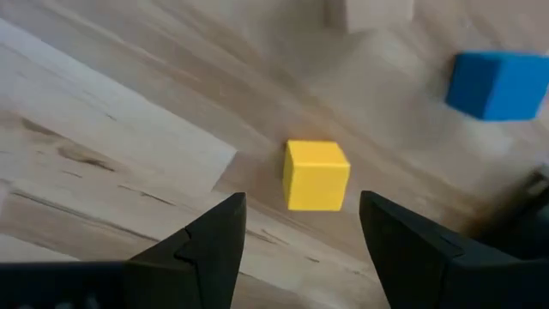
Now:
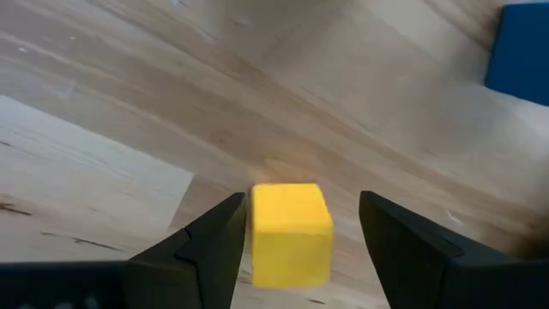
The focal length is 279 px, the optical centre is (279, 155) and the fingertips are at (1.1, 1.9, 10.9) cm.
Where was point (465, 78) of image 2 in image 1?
[432, 98]
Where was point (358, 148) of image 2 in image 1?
[357, 142]
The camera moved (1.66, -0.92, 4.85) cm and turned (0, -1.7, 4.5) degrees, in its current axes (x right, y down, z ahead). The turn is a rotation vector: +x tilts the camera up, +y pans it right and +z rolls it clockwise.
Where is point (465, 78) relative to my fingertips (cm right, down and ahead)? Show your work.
In image 1: (432, 98)
Lens distortion: small
Corrected for the turn = (432, 98) rotated by (0, 1.7, -4.5) degrees = (438, 85)
Disparity in x = 438 - 465 = -27 px
Pixels from centre = 438 - 279 = 159 px
Depth = (focal length * move right - pixels from centre * move ahead) / disparity = (279 * 1.66 - 159 * 4.85) / (-27) = (463.14 - 771.15) / (-27) = -308.01 / (-27) = 11.4 cm
Right of the camera = (x - centre x) * depth / focal length = (465 - 279) * 11.4 / 279 = 7.6 cm
Down from the camera = (y - centre y) * depth / focal length = (78 - 155) * 11.4 / 279 = -3.1 cm
Offset = (right, down, depth) - fingertips = (7.6, -3.1, 11.4) - (1.1, 1.9, 10.9) = (6.5, -5.0, 0.5) cm
Between the fingers? no
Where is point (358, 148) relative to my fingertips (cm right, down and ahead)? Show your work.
In image 1: (357, 142)
Lens distortion: small
Corrected for the turn = (357, 142) rotated by (0, 1.7, -4.5) degrees = (365, 135)
Disparity in y = 135 - 148 = -13 px
Pixels from centre = 135 - 155 = -20 px
Depth = (focal length * move down - pixels from centre * move ahead) / disparity = (279 * (-0.92) - (-20) * 4.85) / (-13) = (-256.68 - (-97)) / (-13) = -159.68 / (-13) = 12.3 cm
Right of the camera = (x - centre x) * depth / focal length = (358 - 279) * 12.3 / 279 = 3.5 cm
Down from the camera = (y - centre y) * depth / focal length = (148 - 155) * 12.3 / 279 = -0.3 cm
Offset = (right, down, depth) - fingertips = (3.5, -0.3, 12.3) - (1.1, 1.9, 10.9) = (2.4, -2.2, 1.4) cm
Between the fingers? no
